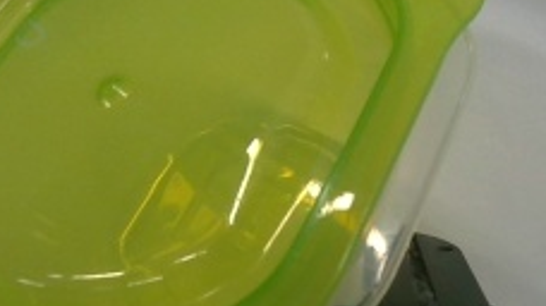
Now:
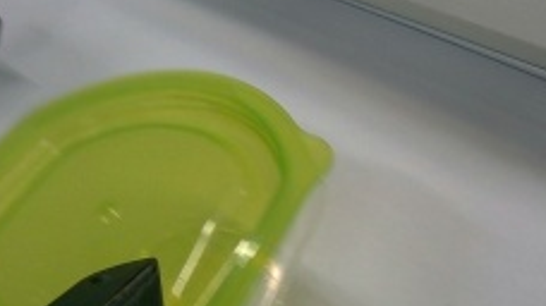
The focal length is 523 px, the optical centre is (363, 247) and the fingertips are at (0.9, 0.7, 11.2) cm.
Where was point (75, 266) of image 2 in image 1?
[71, 177]
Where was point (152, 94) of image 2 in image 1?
out of view
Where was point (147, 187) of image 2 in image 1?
[172, 56]
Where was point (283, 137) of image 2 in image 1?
out of view
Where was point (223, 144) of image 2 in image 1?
out of view
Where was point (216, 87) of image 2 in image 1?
out of view
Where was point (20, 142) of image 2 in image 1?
out of view
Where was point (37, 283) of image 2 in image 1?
[23, 206]
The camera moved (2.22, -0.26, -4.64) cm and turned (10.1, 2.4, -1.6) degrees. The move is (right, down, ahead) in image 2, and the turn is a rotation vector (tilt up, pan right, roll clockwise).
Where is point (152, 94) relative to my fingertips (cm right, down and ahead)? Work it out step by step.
Same point in image 1: out of view, so can't triangulate
Estimated depth ≈ 16.0 cm
Right of the camera = (x - centre x) · depth / focal length = (152 - 363) · 16.0 / 523 = -6.5 cm
Down from the camera = (y - centre y) · depth / focal length = (94 - 247) · 16.0 / 523 = -4.7 cm
Offset = (right, down, depth) - fingertips = (-6.5, -4.7, 16.0) - (0.9, 0.7, 11.2) = (-7.4, -5.4, 4.8) cm
Between the fingers? no
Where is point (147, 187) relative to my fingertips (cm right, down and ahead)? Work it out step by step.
Same point in image 1: (172, 56)
Lens distortion: small
Corrected for the turn = (172, 56) rotated by (-10.1, -2.4, 1.6) degrees = (161, 148)
Shift in y = 148 - 187 = -39 px
Pixels from centre = 148 - 247 = -99 px
Depth = (focal length · move down - pixels from centre · move ahead) / shift = (523 · (-0.26) - (-99) · (-4.64)) / (-39) = (-135.98 - 459.36) / (-39) = -595.34 / (-39) = 15.3 cm
Right of the camera = (x - centre x) · depth / focal length = (147 - 363) · 15.3 / 523 = -6.3 cm
Down from the camera = (y - centre y) · depth / focal length = (187 - 247) · 15.3 / 523 = -1.8 cm
Offset = (right, down, depth) - fingertips = (-6.3, -1.8, 15.3) - (0.9, 0.7, 11.2) = (-7.2, -2.5, 4.1) cm
Between the fingers? no
